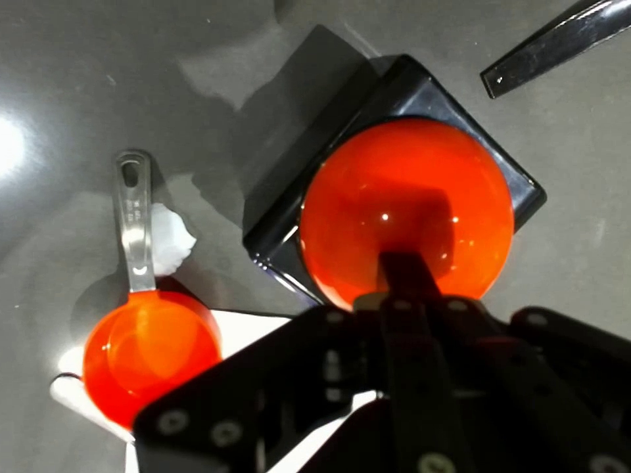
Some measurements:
Say the depth of the counter near (606,145).
A. 138.7 centimeters
B. 29.2 centimeters
C. 63.6 centimeters
D. 13.4 centimeters

B. 29.2 centimeters

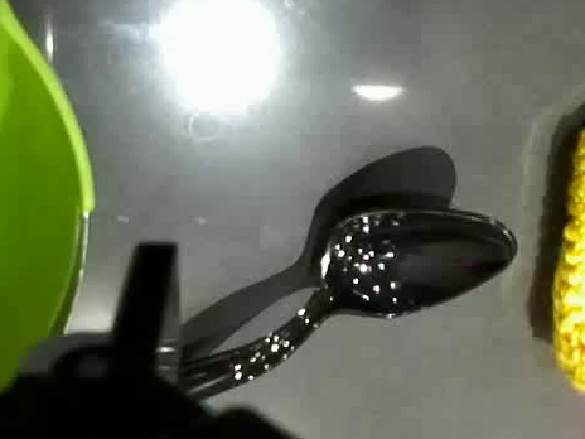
Say the depth of the black spoon near (386,269).
A. 66.1 centimeters
B. 119.6 centimeters
C. 36.6 centimeters
D. 20.2 centimeters

C. 36.6 centimeters

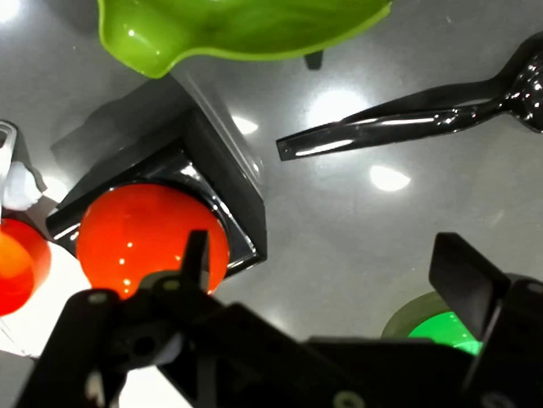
Say the depth of the spot at (74,99).
A. 28.4 centimeters
B. 39.8 centimeters

A. 28.4 centimeters

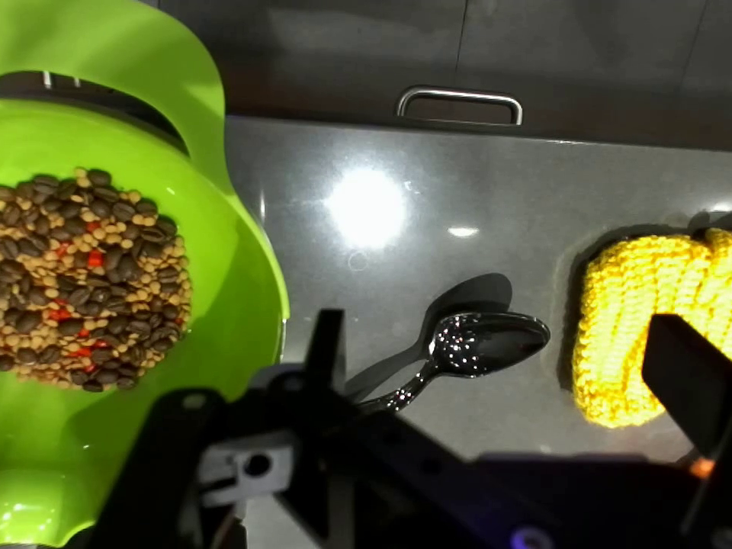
Say the depth of the black spoon near (489,344).
A. 9.8 centimeters
B. 35.1 centimeters
C. 18.5 centimeters
D. 5.2 centimeters

B. 35.1 centimeters

